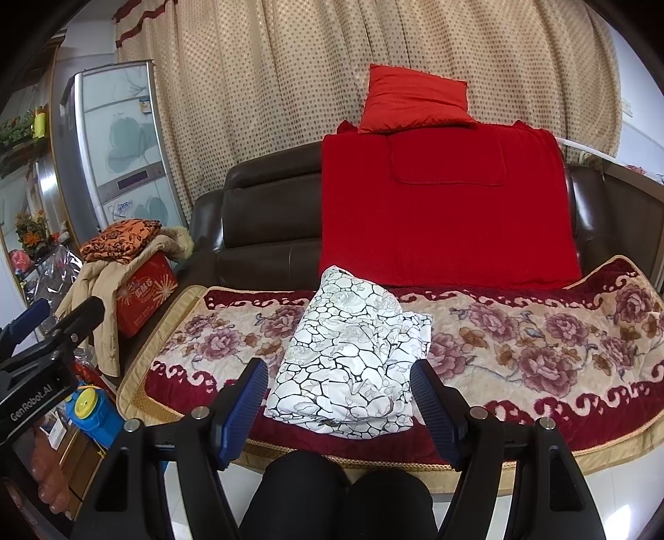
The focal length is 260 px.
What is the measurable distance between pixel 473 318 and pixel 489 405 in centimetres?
21.5

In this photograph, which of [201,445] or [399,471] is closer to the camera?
[201,445]

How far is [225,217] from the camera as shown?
0.96 meters

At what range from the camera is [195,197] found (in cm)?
116.8

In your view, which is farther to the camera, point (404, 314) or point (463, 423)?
point (404, 314)

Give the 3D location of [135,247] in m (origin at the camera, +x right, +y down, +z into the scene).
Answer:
(-0.610, -0.132, 0.587)

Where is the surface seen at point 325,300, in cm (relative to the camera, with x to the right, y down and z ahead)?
(-2.1, 1.9, 53.4)

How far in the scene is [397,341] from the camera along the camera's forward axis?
1.446 ft

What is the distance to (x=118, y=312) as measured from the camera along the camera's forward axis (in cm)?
57.2

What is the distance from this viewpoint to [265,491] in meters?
0.29

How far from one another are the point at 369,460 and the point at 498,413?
227mm

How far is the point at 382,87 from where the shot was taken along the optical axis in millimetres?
721

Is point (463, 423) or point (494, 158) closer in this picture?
point (463, 423)

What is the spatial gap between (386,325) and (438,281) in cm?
30.8

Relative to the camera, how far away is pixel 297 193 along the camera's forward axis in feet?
2.74

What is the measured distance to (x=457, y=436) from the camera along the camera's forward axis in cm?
6.8

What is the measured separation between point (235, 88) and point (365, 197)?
0.83m

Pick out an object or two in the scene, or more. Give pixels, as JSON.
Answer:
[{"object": "blue container", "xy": [93, 411]}]
